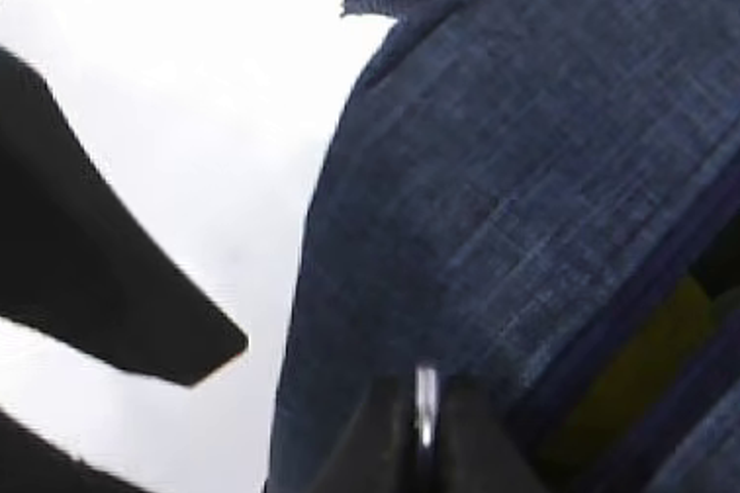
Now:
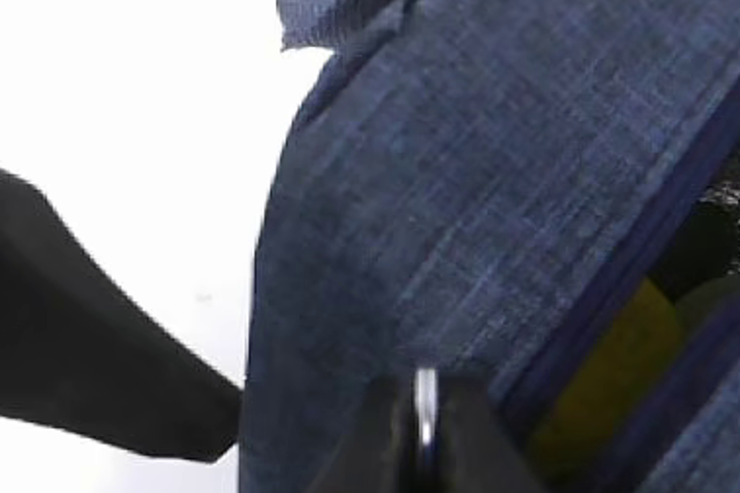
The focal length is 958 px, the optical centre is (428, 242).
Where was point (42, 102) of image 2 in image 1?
[80, 50]
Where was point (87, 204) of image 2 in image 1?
[118, 154]
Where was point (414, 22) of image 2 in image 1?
out of view
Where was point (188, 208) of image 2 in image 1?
[218, 166]
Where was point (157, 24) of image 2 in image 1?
out of view
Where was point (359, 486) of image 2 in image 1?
on the gripper
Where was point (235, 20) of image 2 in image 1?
out of view
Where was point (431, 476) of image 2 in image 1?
on the gripper
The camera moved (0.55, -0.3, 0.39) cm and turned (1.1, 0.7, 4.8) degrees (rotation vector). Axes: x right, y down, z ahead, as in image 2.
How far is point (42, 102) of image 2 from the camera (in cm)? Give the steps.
In image 1: (80, 50)
Lens distortion: small
Corrected for the turn = (80, 50) rotated by (-1.1, -0.7, -4.8) degrees = (54, 98)
Shift in x = 54 − 42 = 12 px
Pixels from centre = 54 − 428 = -374 px
Depth = (focal length × move right − pixels from centre × move ahead) / shift = (958 × 0.55 − (-374) × 0.39) / 12 = (526.9 − (-145.86)) / 12 = 672.76 / 12 = 56.1 cm
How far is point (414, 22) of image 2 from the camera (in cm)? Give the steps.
In image 1: out of view, so can't triangulate
Estimated depth ≈ 13.4 cm
